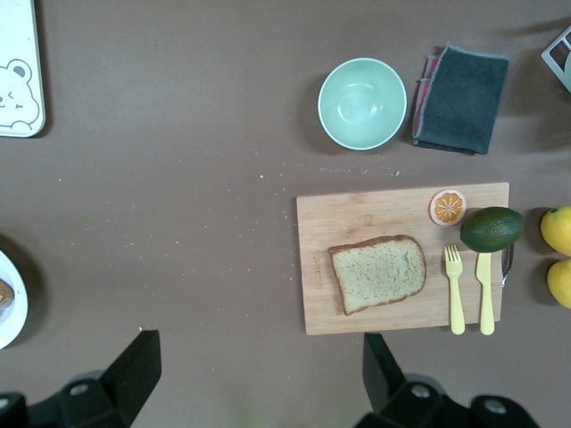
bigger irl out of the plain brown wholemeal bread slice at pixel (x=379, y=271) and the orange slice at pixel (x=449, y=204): the plain brown wholemeal bread slice
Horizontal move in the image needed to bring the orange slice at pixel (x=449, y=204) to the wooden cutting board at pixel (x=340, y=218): left.
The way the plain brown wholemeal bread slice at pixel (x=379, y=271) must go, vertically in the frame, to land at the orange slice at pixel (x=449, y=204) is up.
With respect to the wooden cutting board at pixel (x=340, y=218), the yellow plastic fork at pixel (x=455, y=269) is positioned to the right in the frame.
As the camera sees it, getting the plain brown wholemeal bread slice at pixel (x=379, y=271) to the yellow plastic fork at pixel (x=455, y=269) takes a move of 12 cm to the right, 0 cm up and 0 cm forward.
